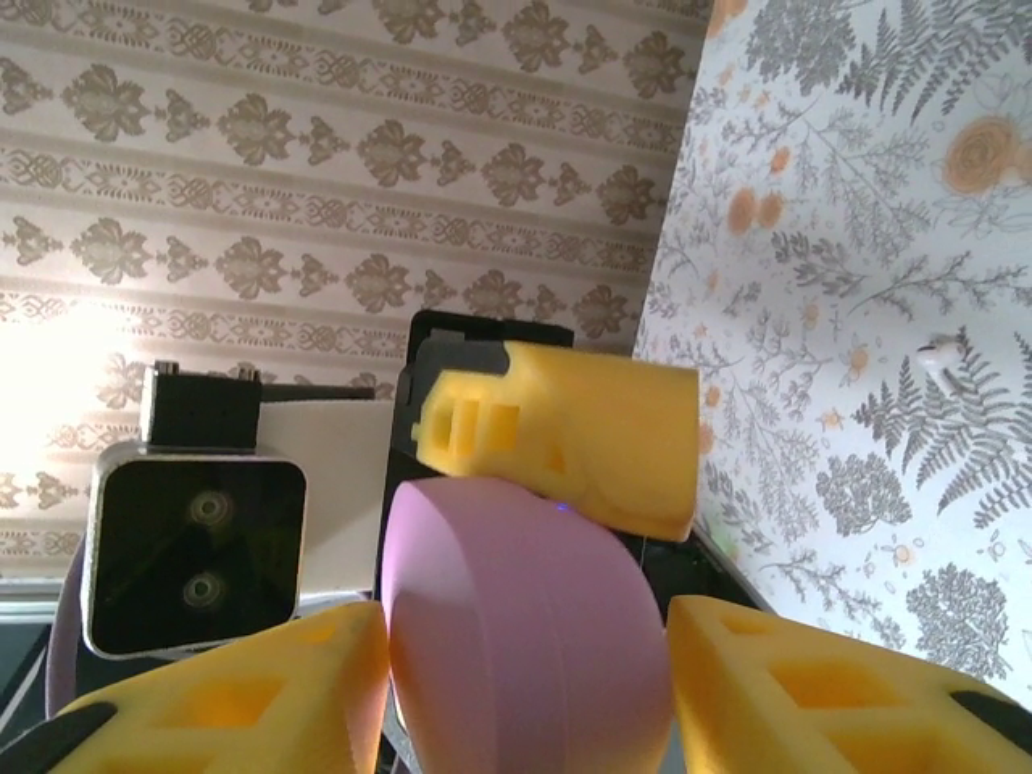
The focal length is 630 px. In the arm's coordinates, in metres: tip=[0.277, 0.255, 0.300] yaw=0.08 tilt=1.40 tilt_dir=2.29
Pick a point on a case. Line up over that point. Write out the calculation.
Case: at (516, 613)
Spot straight below the gripper: (528, 626)
Offset right in the image: about 0.023 m
Offset up in the image: about -0.002 m
Image right, in the arm's axes = (cos(yaw), sin(yaw)) = (cos(0.08), sin(0.08)) = (0.997, 0.080)
Image up, in the arm's axes = (-sin(yaw), cos(yaw)) = (-0.080, 0.997)
Move = offset right * image right + offset up * image up = 0.023 * (0.997, 0.080) + (-0.002) * (-0.080, 0.997) = (0.023, 0.000) m
Goal = tip + move = (0.277, 0.255) + (0.023, 0.000) = (0.300, 0.255) m
Length of the move = sqrt(0.023^2 + 0.000^2) = 0.023 m
Lined up before moving (within 0.02 m)? 0.023 >= 0.02, so no
